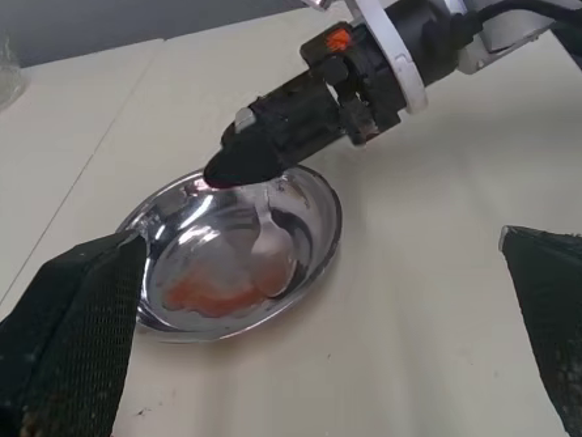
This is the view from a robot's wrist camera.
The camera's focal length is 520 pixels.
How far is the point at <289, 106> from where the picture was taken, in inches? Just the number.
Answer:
10.2
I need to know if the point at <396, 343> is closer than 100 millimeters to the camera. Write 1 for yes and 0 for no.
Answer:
0
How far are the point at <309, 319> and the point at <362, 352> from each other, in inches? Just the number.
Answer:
1.3
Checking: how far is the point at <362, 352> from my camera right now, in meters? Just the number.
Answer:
0.240
